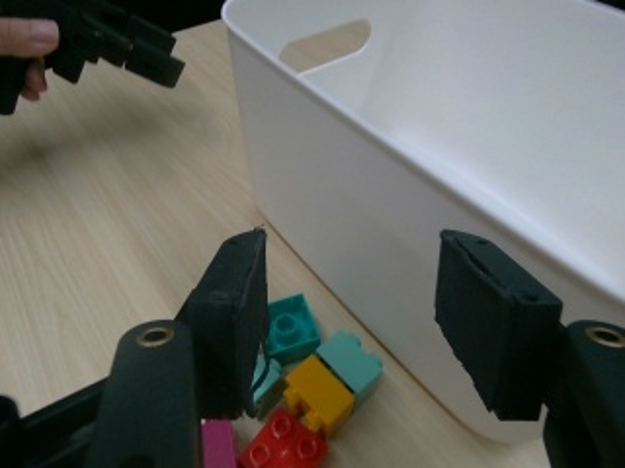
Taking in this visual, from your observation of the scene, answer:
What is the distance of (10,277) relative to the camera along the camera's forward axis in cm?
28.5

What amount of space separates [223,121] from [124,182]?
11.1 cm

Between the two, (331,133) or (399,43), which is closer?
(331,133)

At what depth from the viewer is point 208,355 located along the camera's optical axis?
0.237ft

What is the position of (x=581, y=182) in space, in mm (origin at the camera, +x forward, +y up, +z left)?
(281, 35, -179)

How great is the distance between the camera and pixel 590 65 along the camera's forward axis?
0.25 metres

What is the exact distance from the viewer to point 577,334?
0.218ft

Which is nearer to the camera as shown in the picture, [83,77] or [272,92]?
[272,92]

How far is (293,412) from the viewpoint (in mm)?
216

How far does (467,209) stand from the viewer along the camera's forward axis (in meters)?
0.13

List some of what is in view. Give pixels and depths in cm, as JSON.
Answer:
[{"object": "red brick", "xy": [282, 443], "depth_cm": 20.3}, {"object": "teal brick", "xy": [293, 326], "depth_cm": 24.7}, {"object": "bin wall", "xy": [450, 195], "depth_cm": 13.7}, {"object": "yellow brick", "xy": [319, 385], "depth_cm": 21.1}]

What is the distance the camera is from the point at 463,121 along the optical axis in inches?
13.00

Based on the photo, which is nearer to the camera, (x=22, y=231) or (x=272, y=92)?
(x=272, y=92)

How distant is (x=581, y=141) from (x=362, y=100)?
163 millimetres

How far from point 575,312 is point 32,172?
39.5cm

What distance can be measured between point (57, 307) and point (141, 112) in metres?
0.22

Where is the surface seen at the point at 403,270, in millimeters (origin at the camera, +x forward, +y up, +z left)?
(185, -16, -39)

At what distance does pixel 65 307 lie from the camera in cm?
27.1
